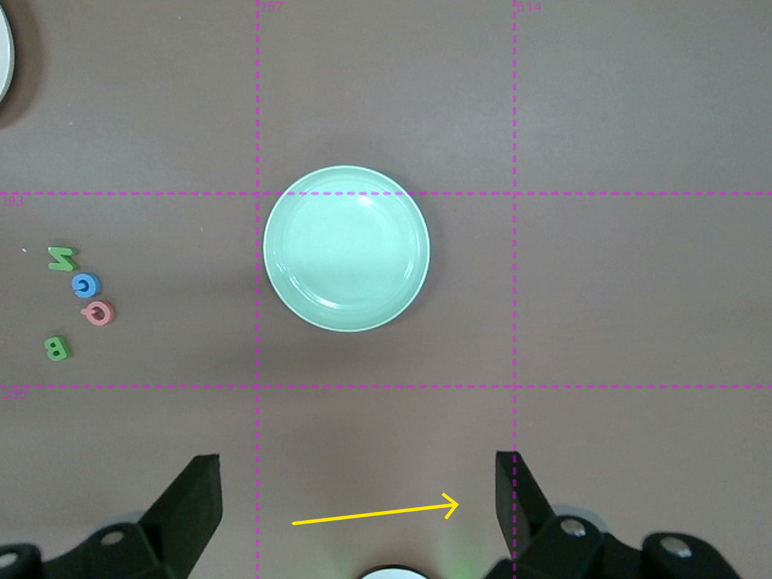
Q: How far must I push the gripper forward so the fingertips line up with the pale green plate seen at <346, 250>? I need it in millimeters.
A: 421 mm
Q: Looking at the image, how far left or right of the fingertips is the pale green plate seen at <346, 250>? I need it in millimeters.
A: left by 37 mm
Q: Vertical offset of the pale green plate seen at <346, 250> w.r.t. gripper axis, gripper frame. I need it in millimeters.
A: up by 62 mm
